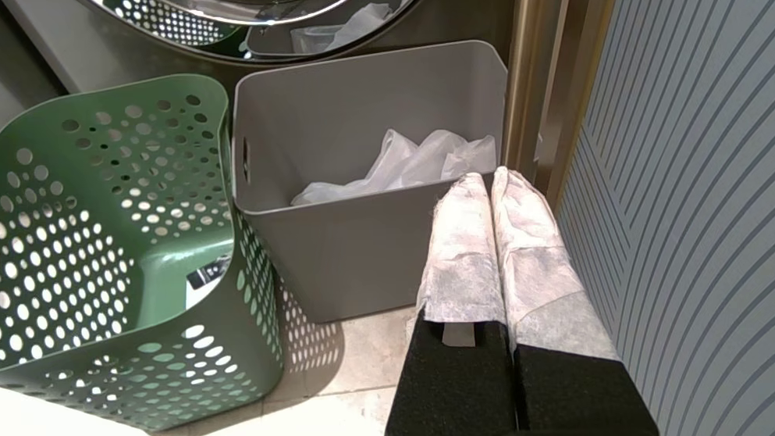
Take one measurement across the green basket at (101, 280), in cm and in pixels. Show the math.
Physical span ≈ 42.4 cm
Opposite edges: (66, 97), (129, 425)
Span in pixels = sqrt((129 - 66)^2 + (425 - 97)^2) = 334 px
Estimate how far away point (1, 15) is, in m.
0.676
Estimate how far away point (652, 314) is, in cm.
32.0
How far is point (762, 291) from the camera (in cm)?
21.9
